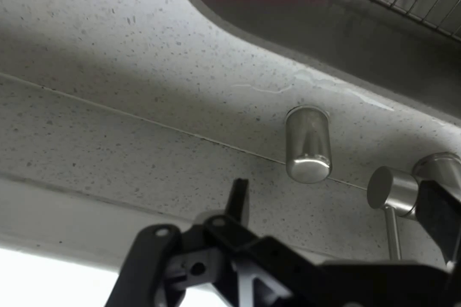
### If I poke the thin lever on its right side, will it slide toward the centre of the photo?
yes

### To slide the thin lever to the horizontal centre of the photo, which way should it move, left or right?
left

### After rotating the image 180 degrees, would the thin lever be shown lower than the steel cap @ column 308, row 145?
no

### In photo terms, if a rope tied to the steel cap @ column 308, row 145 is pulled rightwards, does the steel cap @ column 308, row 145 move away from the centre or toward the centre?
away from the centre

